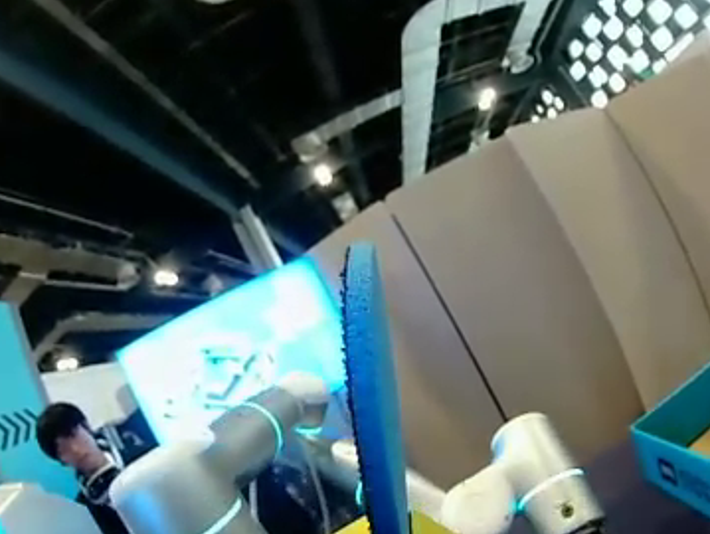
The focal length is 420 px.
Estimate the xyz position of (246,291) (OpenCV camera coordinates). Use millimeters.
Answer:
(-505, 101, 1895)

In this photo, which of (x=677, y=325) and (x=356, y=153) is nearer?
(x=677, y=325)

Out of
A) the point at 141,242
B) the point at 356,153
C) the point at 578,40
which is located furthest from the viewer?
the point at 356,153

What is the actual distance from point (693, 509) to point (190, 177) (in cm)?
551.7

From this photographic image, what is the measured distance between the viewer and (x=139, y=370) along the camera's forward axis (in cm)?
164.6

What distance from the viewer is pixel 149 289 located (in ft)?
18.722

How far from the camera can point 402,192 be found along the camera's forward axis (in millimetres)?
2021

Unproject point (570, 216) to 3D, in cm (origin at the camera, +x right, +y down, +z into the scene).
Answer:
(99.2, -27.8, 177.2)

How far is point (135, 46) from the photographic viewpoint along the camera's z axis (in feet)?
11.131

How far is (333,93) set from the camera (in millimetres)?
5404

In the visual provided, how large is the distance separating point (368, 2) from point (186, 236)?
395.7 centimetres

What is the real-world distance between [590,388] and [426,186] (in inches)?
49.57

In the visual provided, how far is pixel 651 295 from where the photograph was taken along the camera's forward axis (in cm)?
173.2

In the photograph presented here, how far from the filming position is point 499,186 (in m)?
1.884

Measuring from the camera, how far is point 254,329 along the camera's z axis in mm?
1854

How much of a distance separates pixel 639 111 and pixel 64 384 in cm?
449.7

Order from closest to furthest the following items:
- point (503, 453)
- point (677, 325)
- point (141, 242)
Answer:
point (503, 453), point (677, 325), point (141, 242)

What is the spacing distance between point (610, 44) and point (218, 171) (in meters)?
5.356

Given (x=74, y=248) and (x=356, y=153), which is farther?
(x=356, y=153)

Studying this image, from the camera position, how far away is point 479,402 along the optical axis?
186.5cm

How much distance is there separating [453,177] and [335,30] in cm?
356.1

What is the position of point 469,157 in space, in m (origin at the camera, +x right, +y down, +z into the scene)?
(0.536, -0.551, 1.934)

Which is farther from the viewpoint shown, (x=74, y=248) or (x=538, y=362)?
(x=74, y=248)
